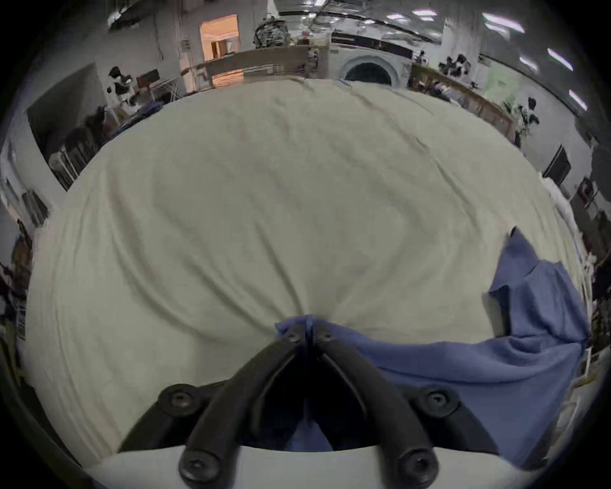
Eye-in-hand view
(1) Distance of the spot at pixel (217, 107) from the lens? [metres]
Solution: 0.290 m
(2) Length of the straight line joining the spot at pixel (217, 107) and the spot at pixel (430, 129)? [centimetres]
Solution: 46.5 cm
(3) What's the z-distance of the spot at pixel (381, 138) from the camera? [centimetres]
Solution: 25.6 cm
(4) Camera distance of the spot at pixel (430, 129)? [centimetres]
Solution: 27.7 cm
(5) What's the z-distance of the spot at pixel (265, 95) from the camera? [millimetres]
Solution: 312 mm
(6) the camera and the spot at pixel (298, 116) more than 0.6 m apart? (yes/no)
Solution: No
